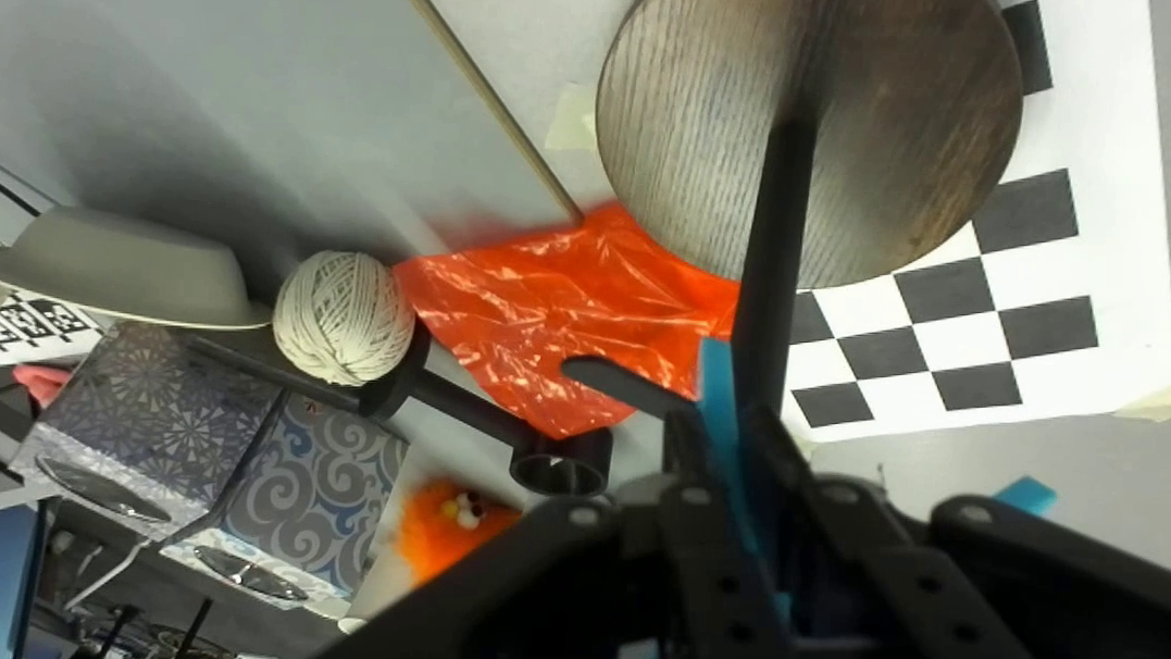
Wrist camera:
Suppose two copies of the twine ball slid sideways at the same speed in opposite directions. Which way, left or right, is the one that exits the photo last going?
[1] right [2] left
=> 1
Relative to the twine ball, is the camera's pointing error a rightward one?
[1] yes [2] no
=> 1
